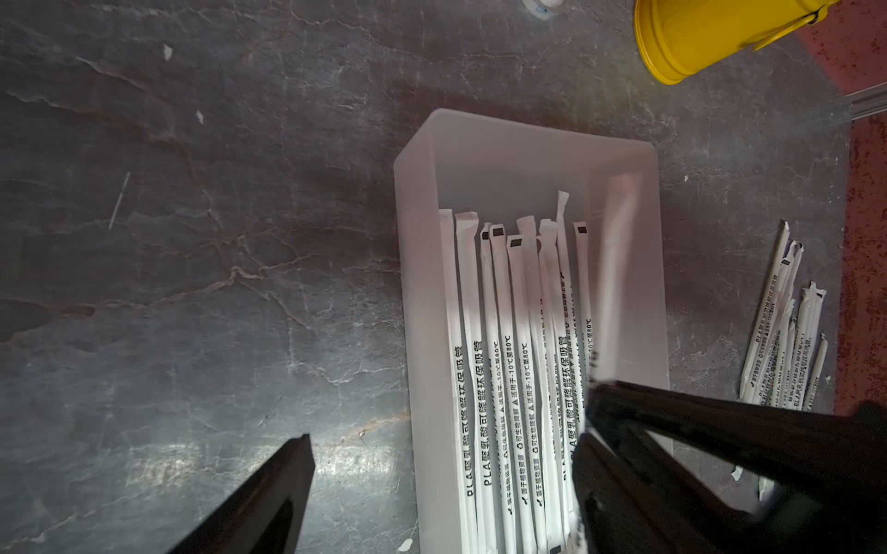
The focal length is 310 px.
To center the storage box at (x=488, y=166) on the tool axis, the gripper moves 3.3 centimeters right and 5.4 centimeters up.
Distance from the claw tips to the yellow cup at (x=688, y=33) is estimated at 37.3 centimeters.
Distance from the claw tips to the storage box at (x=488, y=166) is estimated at 17.3 centimeters.
